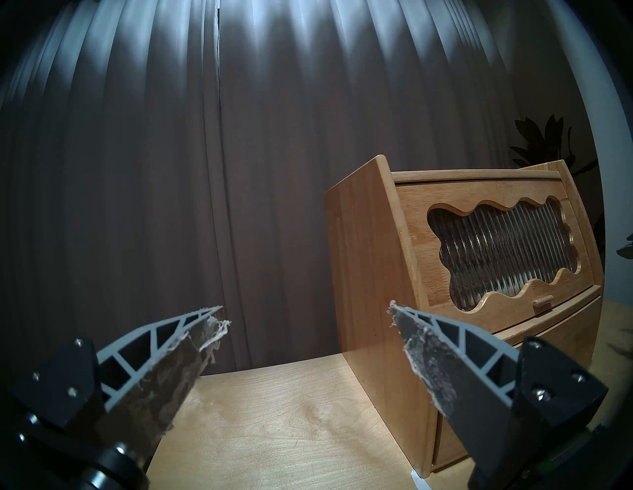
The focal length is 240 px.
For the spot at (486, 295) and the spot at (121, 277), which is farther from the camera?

the spot at (121, 277)

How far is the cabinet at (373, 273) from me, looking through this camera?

33 centimeters

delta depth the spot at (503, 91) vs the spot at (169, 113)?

36 centimeters

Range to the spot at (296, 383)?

47 centimeters

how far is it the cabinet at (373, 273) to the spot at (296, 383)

30 centimeters

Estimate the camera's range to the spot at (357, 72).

117 centimeters

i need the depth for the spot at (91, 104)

88 centimeters

